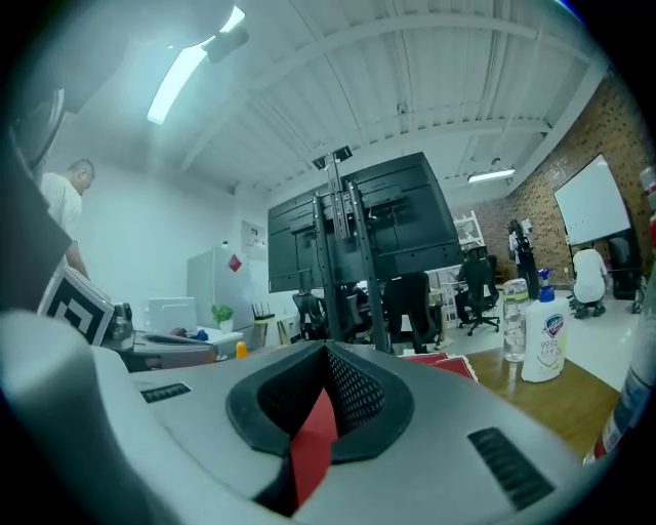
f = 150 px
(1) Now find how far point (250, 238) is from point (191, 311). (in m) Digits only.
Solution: 1.80
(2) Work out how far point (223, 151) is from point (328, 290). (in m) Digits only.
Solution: 2.55
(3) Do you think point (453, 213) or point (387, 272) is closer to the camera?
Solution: point (387, 272)
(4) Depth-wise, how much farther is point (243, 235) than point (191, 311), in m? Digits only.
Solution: 1.49
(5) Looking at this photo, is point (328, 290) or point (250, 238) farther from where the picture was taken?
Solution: point (250, 238)
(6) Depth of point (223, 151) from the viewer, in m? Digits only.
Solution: 1.75
